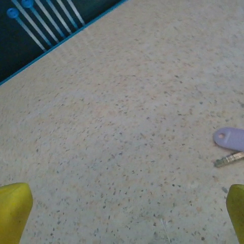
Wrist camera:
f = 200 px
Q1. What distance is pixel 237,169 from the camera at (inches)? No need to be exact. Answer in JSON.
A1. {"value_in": 6}

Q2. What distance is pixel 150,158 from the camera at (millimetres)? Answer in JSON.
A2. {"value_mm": 199}

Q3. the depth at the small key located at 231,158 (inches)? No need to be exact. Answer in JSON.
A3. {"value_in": 7}

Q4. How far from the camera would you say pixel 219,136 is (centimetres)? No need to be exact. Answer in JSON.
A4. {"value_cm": 18}

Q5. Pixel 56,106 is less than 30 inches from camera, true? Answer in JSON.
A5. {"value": true}

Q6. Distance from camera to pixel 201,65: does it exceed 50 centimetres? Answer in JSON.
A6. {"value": false}

